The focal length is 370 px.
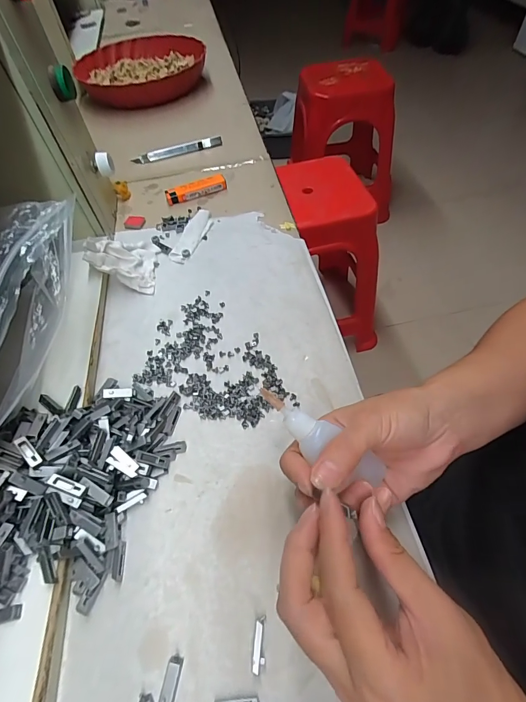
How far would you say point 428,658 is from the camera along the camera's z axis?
146mm

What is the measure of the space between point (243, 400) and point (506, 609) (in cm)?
24.5

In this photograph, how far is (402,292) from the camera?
132.0 cm

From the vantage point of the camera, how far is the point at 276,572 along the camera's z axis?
0.781 ft

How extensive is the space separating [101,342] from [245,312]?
14.4cm

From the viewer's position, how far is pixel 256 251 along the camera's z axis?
416 mm

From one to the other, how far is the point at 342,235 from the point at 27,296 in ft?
2.31

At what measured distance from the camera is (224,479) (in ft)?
0.89

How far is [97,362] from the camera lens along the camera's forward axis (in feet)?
1.09

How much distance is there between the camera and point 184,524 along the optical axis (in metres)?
0.26

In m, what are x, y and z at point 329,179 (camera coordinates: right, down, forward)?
(0.166, -0.430, 0.919)

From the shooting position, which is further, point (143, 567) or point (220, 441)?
point (220, 441)

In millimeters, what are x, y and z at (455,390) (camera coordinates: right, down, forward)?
(124, 26, 237)

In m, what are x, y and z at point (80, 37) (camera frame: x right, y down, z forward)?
(-0.477, -0.819, 0.956)

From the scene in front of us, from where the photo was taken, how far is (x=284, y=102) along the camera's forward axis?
6.113 ft

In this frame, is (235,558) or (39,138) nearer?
(235,558)

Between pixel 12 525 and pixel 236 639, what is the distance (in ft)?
0.52

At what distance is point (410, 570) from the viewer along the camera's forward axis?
16.7cm

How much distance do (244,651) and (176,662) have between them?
39mm

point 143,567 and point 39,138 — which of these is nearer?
point 143,567

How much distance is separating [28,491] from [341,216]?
78.7 centimetres

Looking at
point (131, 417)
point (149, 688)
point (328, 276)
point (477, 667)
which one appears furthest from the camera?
point (328, 276)

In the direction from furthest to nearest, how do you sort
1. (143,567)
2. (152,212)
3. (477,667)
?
1. (152,212)
2. (143,567)
3. (477,667)
